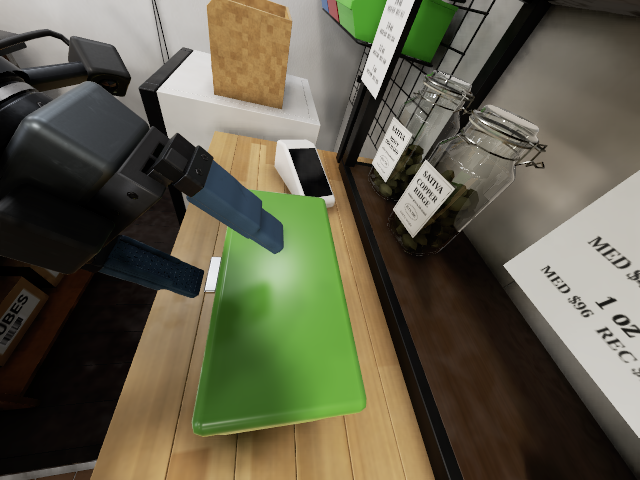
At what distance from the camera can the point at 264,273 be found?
215 mm

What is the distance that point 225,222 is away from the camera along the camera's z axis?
14.8cm

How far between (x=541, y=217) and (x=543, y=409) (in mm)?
307

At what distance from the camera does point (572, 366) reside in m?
0.359

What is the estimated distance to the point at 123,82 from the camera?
162 millimetres

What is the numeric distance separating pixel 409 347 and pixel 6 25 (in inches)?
78.68

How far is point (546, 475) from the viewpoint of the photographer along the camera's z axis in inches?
10.58

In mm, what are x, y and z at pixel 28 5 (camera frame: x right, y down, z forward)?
(-1247, -1003, 968)

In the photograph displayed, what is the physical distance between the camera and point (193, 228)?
0.404 meters

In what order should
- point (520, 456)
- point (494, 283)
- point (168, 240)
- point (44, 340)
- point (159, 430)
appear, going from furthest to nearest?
point (168, 240), point (44, 340), point (494, 283), point (520, 456), point (159, 430)

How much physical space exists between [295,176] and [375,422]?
1.452ft

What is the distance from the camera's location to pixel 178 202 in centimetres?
83.4

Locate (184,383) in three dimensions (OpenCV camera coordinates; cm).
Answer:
(-15.8, 16.7, 26.4)

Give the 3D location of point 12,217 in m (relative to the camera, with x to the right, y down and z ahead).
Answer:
(-0.124, -0.009, 0.091)

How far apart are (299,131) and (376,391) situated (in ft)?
2.207

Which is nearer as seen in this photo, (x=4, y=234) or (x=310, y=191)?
(x=4, y=234)

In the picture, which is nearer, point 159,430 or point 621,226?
point 621,226

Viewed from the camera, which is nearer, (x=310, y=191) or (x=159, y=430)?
(x=159, y=430)

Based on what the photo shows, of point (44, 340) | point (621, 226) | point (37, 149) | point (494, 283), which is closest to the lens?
point (37, 149)

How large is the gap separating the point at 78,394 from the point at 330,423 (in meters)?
1.129

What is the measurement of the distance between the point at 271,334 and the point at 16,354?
4.082 feet

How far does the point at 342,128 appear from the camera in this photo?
1498mm

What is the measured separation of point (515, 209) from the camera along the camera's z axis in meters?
0.453
